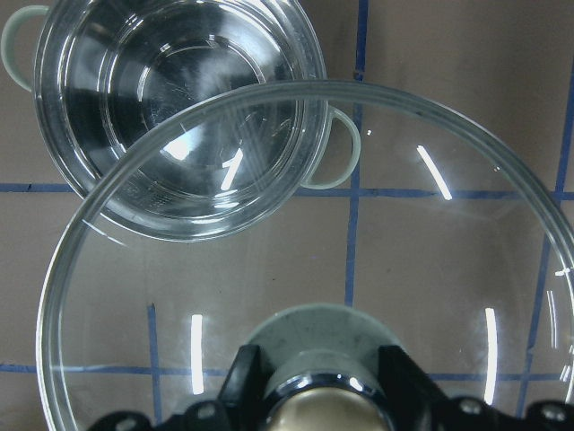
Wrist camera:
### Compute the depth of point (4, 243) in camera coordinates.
50.5 centimeters

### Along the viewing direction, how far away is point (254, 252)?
50.3 centimeters

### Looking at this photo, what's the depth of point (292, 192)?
35.6 centimeters

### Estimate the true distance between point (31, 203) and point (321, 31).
38.9 centimeters

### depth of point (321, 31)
44.9 centimeters

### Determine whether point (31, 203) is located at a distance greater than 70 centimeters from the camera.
No

